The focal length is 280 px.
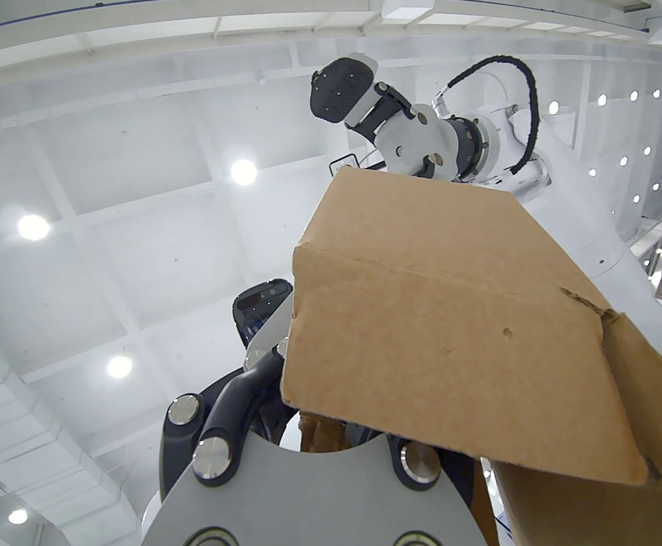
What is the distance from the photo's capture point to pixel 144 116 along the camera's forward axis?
301.4 cm

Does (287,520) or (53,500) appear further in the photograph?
(53,500)

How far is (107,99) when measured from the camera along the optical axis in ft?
9.342

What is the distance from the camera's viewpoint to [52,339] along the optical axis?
10.843 ft

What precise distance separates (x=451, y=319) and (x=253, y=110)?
384.6 centimetres

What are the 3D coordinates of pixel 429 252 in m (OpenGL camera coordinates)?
(0.027, 0.005, -0.079)

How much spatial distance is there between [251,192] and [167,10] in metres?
1.897

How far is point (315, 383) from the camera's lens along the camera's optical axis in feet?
0.202

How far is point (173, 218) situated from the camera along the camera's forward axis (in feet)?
11.277

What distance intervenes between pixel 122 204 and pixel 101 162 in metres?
0.503

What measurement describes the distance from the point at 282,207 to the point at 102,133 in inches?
83.32

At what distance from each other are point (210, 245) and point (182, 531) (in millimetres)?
3974

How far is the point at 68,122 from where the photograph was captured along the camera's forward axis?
2.804 m

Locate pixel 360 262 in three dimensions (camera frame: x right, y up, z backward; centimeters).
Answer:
(0.6, 0.2, -7.1)

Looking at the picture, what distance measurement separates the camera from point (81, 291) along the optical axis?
3.260 m

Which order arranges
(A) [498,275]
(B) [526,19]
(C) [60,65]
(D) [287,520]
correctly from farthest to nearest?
(B) [526,19]
(C) [60,65]
(A) [498,275]
(D) [287,520]

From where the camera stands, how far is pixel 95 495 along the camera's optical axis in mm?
3677

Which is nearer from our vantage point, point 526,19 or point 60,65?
point 60,65

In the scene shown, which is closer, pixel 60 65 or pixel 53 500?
pixel 60 65

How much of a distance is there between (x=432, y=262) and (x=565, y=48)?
6.117m

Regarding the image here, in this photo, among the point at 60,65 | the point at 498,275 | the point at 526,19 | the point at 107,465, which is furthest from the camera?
the point at 107,465

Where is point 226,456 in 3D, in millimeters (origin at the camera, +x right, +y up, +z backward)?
(-24, -41, -60)

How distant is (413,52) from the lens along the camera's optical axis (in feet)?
10.812
